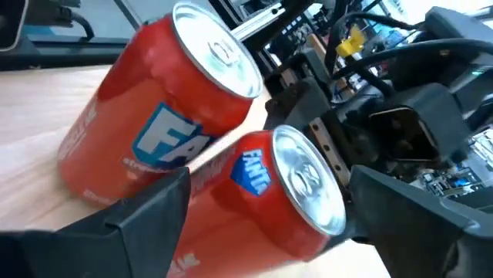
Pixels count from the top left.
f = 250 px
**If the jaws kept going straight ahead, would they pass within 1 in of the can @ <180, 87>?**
No.

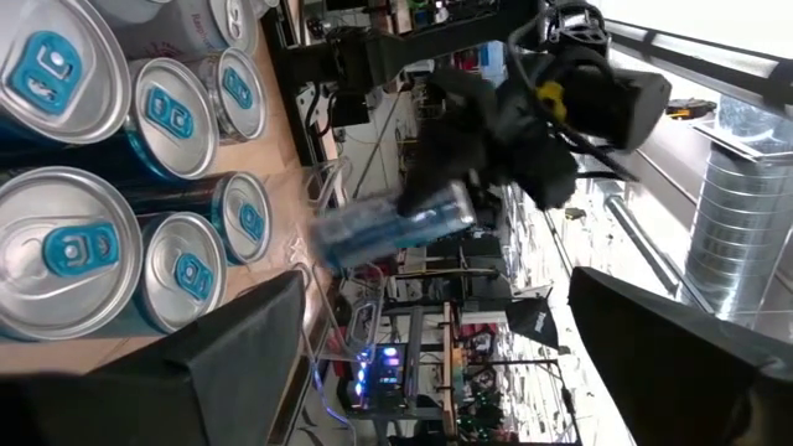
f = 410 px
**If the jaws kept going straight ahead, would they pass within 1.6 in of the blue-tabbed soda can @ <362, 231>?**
No.

